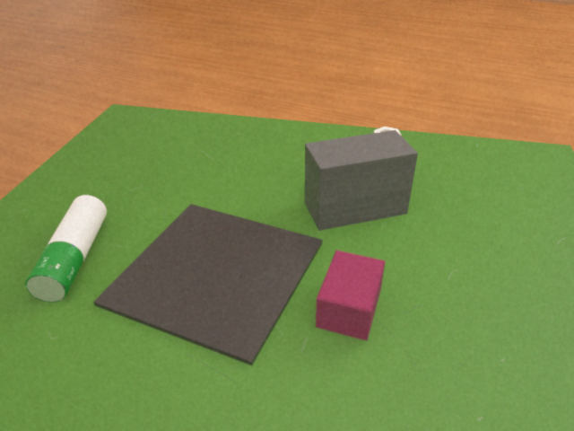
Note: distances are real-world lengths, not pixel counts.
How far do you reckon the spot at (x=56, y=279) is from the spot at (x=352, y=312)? 152mm.
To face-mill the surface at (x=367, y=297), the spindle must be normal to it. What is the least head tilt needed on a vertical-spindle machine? 0°.
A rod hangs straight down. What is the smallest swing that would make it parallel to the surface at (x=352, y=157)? 90°.
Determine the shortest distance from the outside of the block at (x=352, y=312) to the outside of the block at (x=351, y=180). 43mm.
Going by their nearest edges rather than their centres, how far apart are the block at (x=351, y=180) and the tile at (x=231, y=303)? 10mm.
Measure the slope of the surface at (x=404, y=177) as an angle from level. 90°.
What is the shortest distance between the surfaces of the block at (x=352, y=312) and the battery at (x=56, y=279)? 131mm.
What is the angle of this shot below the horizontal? 38°.
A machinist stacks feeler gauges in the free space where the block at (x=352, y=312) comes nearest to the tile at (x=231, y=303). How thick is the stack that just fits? 16mm.
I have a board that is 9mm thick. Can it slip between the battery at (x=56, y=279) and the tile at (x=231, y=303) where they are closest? Yes.
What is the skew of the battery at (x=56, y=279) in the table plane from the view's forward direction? 1°.
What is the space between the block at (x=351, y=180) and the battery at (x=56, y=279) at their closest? 128mm.
